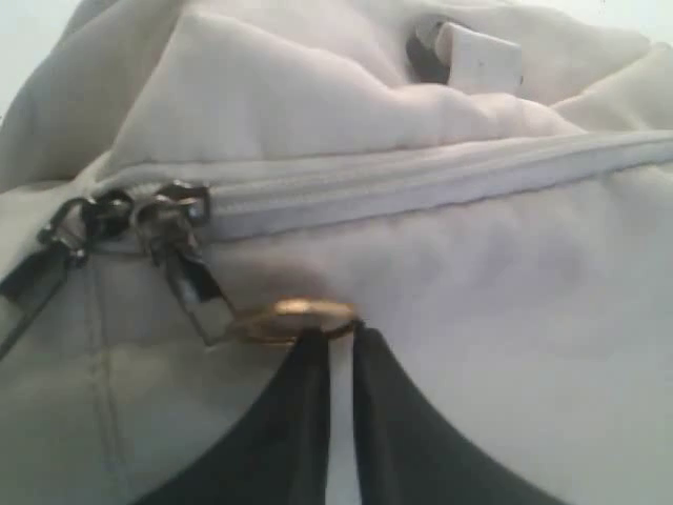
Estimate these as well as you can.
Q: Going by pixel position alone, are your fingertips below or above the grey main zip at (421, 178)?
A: below
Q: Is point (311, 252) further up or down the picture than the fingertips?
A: up
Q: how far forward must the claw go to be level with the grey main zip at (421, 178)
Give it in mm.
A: about 21 mm
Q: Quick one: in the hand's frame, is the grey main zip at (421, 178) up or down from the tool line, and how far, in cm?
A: 4.2 cm up
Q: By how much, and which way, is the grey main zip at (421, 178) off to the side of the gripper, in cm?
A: 1.9 cm right
